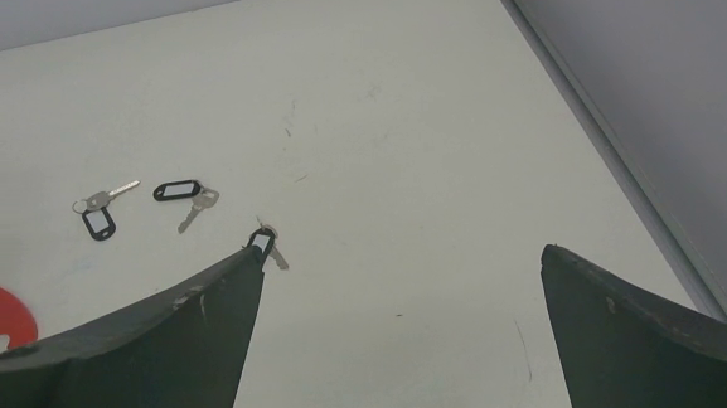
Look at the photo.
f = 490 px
What is the Euclidean distance from the gripper fingertips to the key @ 206,199?
A: 37.8 cm
B: 55.3 cm
-> A
Sideways move to line up with the red tag, please.
A: left 32.7 cm
B: right 32.7 cm
-> A
Does the TCP fall short of the red tag after 4.7 cm along its heading?
A: No
B: Yes
-> B
